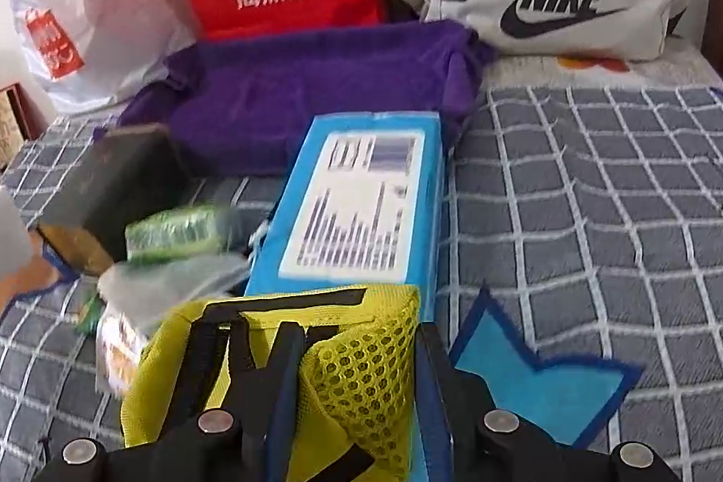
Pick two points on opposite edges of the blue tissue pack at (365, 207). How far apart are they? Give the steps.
Actual span ≈ 9.0 cm
Opposite edges: (282, 195), (439, 218)
Apparent span = sqrt((439 - 282)^2 + (218 - 195)^2) = 159 px
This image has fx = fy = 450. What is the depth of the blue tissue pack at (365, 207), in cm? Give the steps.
Distance = focal length * actual span / apparent span = 450 * 9.0 / 159 = 25.5 cm
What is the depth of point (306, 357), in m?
0.10
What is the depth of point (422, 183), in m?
0.25
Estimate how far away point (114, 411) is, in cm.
23.7
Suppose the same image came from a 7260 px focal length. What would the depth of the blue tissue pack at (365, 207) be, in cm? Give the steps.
Distance = focal length * actual span / apparent span = 7260 * 9.0 / 159 = 410.9 cm
